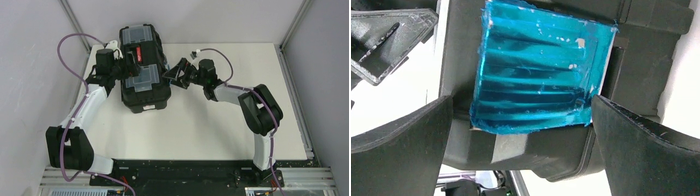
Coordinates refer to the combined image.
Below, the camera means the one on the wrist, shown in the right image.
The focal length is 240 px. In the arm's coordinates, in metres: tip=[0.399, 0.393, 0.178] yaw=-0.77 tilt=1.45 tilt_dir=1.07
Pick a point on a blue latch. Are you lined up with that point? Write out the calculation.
Blue latch: at (539, 74)
Going straight down, the gripper lands at: (520, 99)
Error right in the picture ≈ 0.016 m
Error up in the picture ≈ 0.012 m
Picture right, in the arm's axes = (cos(yaw), sin(yaw)) = (cos(-0.77), sin(-0.77)) = (0.718, -0.696)
Picture up, in the arm's axes = (-sin(yaw), cos(yaw)) = (0.696, 0.718)
Move = error right × picture right + error up × picture up = 0.016 × (0.718, -0.696) + 0.012 × (0.696, 0.718) = (0.020, -0.003) m
New position = tip + move = (0.399, 0.393) + (0.020, -0.003) = (0.419, 0.390) m
Distance to move = √(0.020² + (-0.003)²) = 0.02022 m
Lined up (within 0.02 m)? 0.02022 ≥ 0.02, so no
